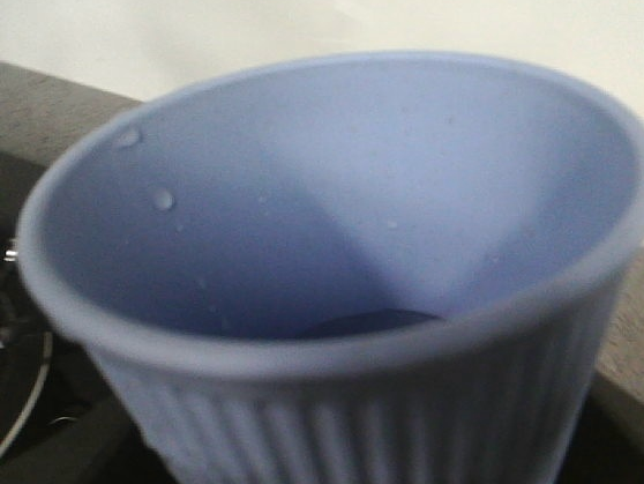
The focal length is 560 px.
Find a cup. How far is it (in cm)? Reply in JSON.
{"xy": [346, 198], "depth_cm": 12.8}
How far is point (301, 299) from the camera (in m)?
0.14
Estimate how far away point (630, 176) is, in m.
0.08
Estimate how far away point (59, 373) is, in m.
0.25
